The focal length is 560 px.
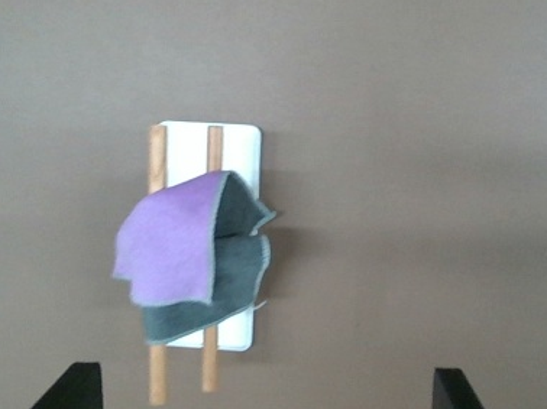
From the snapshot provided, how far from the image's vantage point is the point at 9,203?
2.019ft

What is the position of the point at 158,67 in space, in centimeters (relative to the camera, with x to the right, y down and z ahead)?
(-11.7, -14.1, 57.6)

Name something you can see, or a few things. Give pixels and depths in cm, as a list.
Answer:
- rack (243, 142): 57.2 cm
- towel (185, 252): 45.8 cm

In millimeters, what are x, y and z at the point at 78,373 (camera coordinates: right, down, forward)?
(-48, 42, 144)

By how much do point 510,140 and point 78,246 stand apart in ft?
1.525

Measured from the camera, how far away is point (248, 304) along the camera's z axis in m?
0.522

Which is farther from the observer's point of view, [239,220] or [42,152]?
[42,152]

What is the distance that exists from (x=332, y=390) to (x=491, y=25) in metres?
0.415

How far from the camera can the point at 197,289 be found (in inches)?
18.70

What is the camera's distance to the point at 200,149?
1.907 feet

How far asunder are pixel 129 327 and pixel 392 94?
0.375 m

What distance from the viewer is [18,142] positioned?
1.982 feet

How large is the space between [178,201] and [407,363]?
31.3 cm

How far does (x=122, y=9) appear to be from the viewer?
571 millimetres

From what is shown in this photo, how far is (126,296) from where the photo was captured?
61.9 cm

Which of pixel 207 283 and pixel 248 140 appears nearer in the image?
pixel 207 283

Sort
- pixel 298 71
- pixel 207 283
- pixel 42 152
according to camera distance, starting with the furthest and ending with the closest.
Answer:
pixel 42 152 → pixel 298 71 → pixel 207 283

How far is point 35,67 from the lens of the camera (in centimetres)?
59.0
